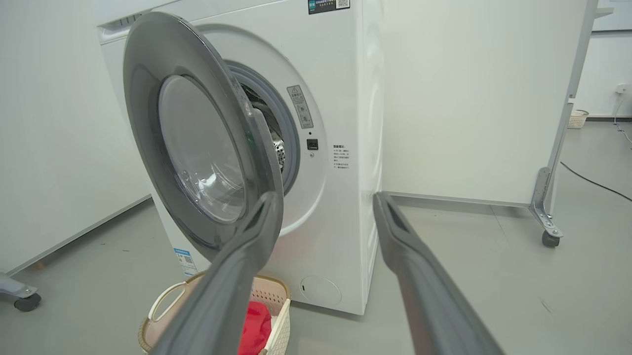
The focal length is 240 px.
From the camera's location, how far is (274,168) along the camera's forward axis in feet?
1.01

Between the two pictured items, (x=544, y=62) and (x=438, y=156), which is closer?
(x=544, y=62)

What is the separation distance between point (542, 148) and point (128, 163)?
172.8 centimetres

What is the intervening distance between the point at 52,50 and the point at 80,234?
2.379ft

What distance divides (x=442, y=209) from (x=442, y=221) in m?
0.10

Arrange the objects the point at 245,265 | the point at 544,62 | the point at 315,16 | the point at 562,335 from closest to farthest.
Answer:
the point at 245,265, the point at 315,16, the point at 562,335, the point at 544,62

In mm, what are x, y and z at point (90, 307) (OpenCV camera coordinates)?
(-686, 353, 718)

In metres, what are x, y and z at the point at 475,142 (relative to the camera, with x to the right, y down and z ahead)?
(0.576, -0.184, 0.854)

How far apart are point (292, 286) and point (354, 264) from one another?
0.634ft

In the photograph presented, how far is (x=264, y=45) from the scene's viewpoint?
1.287 feet

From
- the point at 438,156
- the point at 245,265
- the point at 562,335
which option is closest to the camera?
the point at 245,265

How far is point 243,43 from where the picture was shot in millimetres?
400

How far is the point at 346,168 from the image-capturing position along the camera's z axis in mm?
437

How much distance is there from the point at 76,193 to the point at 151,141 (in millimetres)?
753

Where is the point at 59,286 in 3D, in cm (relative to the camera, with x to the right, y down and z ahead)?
(-88.9, 32.8, 80.9)

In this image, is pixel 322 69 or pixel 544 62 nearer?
pixel 322 69

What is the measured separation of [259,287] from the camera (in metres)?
0.60

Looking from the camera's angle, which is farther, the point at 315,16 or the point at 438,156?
the point at 438,156

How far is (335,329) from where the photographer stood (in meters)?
0.60

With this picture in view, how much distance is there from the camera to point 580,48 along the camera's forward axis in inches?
24.98

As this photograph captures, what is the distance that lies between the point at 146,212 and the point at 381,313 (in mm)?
1287

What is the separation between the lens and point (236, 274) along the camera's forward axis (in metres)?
0.07

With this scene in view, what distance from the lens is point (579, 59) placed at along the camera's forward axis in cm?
64.8
